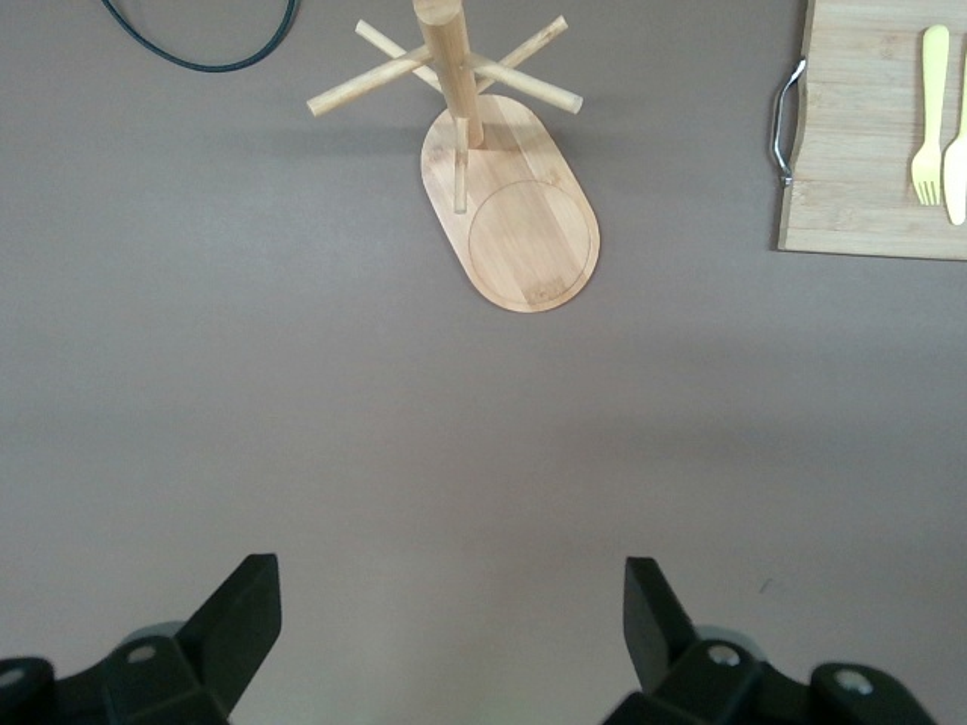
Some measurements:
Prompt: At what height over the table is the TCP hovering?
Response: 449 mm

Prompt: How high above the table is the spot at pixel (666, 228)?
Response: 0 mm

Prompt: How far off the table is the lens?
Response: 602 mm

